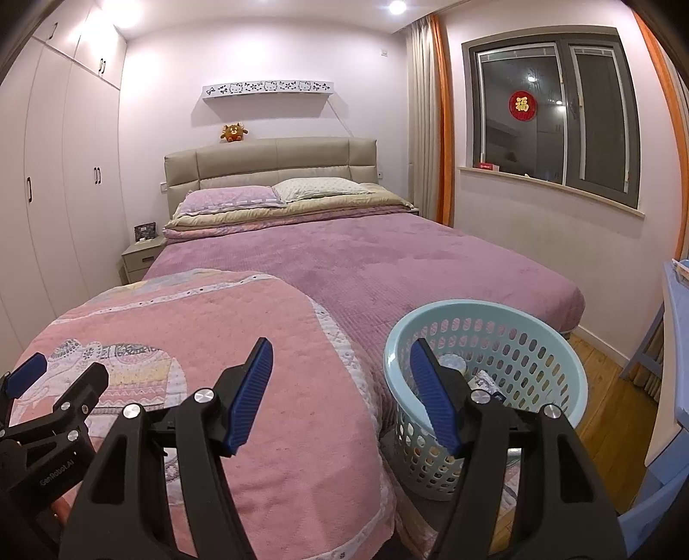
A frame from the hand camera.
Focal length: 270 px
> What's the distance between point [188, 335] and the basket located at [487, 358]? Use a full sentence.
Point [188, 335] and the basket located at [487, 358] are 17.8 inches apart.
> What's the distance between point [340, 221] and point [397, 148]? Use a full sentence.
Point [340, 221] and point [397, 148] are 57.3 inches apart.
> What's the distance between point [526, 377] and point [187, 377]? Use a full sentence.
Point [526, 377] and point [187, 377] are 18.3 inches apart.
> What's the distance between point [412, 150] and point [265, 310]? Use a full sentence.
Point [412, 150] and point [265, 310] are 104.2 inches apart.
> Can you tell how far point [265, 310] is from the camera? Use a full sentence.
From the lens, point [265, 310] is about 13.1 inches away.
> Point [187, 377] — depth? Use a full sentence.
Measured from the camera, point [187, 377] is 8.8 inches away.
